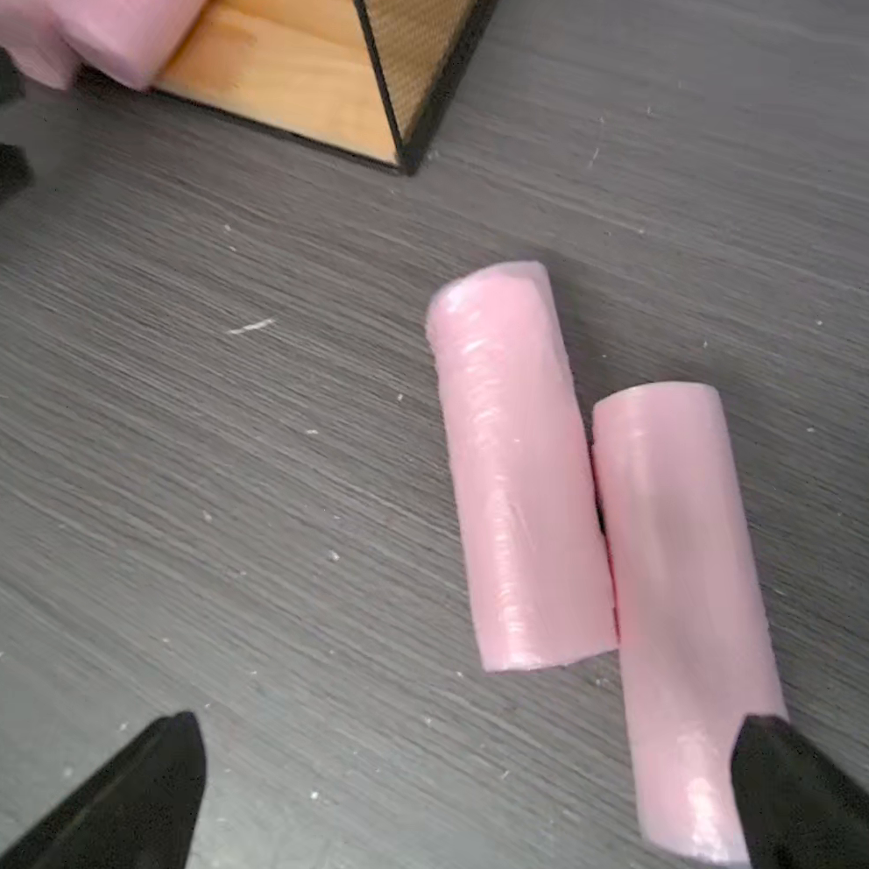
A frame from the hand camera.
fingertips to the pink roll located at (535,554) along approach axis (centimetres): 9
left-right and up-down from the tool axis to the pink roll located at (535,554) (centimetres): right: 2, down: 4
